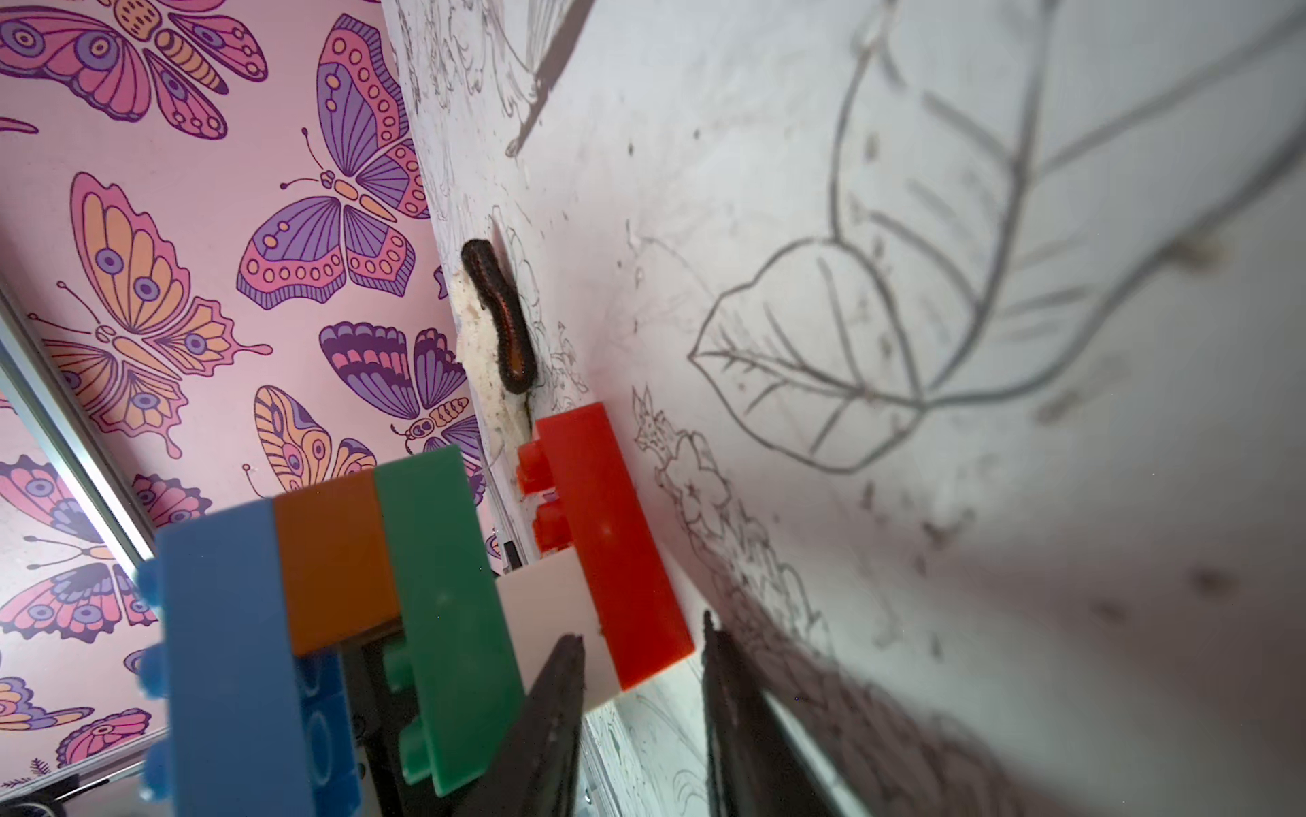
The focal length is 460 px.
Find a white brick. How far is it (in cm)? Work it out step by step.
Location: (544, 616)
Opposite edges: (513, 650), (599, 623)
Apparent size = √((599 - 513)² + (650 - 623)²) = 90 px
Real size ≈ 1.9 cm
Distance = focal length · real size / apparent size = 460 · 1.9 / 90 = 9.7 cm
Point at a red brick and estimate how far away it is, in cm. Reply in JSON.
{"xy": [609, 536], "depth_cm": 11.2}
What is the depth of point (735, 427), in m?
0.072
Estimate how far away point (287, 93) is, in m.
0.459
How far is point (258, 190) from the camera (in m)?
0.473
